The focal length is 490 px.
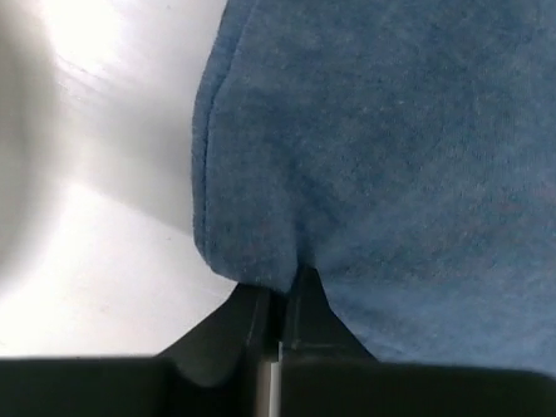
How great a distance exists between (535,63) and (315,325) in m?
0.078

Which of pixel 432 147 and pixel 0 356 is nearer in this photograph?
pixel 432 147

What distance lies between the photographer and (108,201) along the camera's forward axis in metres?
0.133

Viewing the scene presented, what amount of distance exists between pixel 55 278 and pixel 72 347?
0.110 feet

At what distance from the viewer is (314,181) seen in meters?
0.126

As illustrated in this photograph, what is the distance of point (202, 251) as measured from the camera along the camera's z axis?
135 mm

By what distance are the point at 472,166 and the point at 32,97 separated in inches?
4.23

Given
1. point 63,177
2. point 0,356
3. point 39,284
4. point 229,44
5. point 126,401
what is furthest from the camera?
point 0,356

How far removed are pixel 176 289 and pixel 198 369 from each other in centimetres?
8.5

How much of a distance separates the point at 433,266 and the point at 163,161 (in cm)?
8.2

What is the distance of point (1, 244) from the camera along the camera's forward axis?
0.459 ft

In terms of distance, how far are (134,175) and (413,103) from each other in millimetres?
72

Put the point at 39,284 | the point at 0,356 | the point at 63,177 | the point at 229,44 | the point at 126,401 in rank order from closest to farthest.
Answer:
the point at 126,401 < the point at 229,44 < the point at 63,177 < the point at 39,284 < the point at 0,356

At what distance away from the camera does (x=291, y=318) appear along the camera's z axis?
0.100 metres

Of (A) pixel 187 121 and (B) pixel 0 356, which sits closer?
(A) pixel 187 121

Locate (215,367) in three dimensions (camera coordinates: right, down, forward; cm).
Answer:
(-0.9, 2.4, 7.4)

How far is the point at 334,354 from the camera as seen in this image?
8.0 centimetres

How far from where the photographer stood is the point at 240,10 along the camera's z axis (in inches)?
4.05

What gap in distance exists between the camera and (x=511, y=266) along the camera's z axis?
147 millimetres

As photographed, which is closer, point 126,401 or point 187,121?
point 126,401

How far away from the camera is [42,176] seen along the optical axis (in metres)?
0.127

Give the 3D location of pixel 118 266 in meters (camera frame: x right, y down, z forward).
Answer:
(-0.047, 0.017, 0.147)

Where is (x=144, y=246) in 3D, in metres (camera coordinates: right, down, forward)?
(-0.038, 0.011, 0.144)
